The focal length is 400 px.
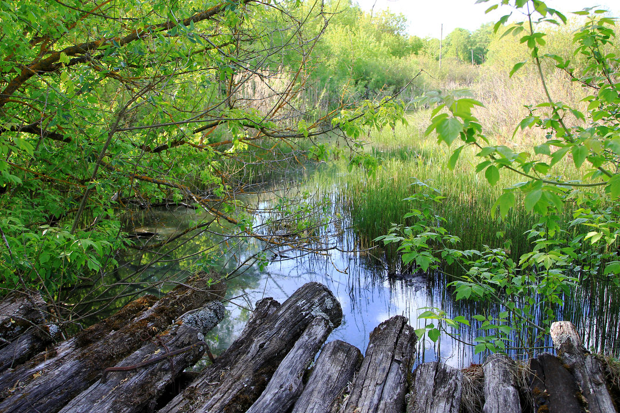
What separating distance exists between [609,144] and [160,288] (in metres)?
3.74

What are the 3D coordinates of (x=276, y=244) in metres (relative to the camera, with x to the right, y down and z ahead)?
(-0.28, 0.33, 3.43)

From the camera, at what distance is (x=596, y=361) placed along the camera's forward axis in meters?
1.79

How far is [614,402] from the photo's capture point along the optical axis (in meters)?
1.68

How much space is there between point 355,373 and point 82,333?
5.44 feet

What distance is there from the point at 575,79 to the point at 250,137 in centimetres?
264

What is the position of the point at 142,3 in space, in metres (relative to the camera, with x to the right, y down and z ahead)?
(-1.14, -1.39, 2.84)

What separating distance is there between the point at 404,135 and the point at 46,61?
9797 mm

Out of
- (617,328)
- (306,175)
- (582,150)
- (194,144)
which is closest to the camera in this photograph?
(582,150)

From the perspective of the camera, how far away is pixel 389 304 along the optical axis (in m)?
3.97

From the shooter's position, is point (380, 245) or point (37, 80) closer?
point (37, 80)

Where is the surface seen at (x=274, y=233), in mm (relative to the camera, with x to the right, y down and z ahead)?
(-369, 288, 4270)

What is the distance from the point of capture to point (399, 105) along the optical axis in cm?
317

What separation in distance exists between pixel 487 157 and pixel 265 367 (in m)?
1.56

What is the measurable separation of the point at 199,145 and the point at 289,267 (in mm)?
1916

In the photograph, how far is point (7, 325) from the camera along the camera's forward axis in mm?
2509

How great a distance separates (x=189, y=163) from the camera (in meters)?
4.01

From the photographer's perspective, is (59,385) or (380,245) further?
(380,245)

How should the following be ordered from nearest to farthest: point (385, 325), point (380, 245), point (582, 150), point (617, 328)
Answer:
point (582, 150) → point (385, 325) → point (617, 328) → point (380, 245)

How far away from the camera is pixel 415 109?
1507 centimetres

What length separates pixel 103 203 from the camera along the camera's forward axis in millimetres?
3646

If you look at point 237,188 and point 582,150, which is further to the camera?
point 237,188

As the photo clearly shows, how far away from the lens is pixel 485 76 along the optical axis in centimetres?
1387
